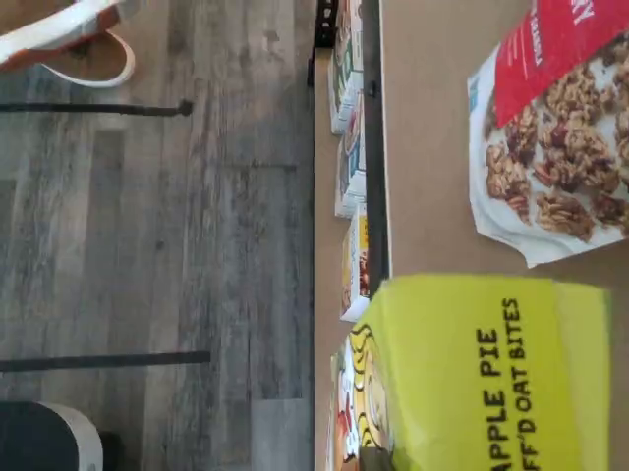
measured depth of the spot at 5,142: 1091 mm
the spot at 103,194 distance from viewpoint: 1074 mm
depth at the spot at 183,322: 1018 mm
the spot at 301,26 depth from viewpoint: 1217 mm
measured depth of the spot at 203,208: 1082 mm
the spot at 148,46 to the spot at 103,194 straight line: 320 mm
